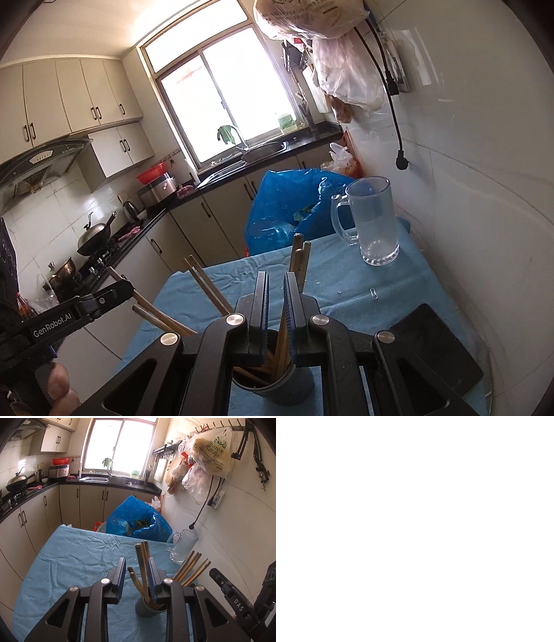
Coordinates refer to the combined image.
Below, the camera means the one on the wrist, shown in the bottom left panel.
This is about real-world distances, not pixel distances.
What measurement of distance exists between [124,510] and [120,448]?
1505 mm

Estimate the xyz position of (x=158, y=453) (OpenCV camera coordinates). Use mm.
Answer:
(313, -1160, 1201)

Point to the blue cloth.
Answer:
(72, 559)

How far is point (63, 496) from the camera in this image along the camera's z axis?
118.4 cm

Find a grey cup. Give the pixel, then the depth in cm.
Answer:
[148, 608], 19.3 cm

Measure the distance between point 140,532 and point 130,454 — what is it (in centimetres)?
164.1

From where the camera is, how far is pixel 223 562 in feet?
1.210

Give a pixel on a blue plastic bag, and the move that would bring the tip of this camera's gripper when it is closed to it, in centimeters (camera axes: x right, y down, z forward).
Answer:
(138, 519), offset (0.7, -13.8, 66.7)

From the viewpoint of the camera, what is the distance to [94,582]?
0.304m

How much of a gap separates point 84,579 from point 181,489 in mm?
904

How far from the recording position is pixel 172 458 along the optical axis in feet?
3.237

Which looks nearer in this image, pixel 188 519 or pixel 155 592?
pixel 155 592

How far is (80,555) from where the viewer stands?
0.369 meters

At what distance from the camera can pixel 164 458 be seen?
3.926ft

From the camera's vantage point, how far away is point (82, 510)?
53.30 inches

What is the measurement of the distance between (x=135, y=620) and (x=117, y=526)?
57.2cm

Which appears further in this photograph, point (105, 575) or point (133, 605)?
point (105, 575)

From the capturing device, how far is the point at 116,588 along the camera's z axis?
0.077 m

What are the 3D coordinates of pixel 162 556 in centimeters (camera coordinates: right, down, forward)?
(12.1, 11.0, 48.4)

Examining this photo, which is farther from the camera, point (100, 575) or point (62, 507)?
point (62, 507)
